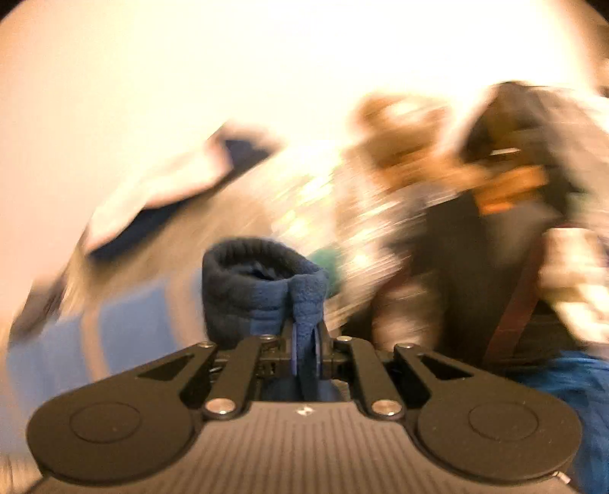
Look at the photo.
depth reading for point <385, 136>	54.4 centimetres
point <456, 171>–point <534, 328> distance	33.5 centimetres
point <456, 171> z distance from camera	44.7 centimetres
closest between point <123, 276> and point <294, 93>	Point <123, 276>
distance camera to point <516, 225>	29.5 centimetres
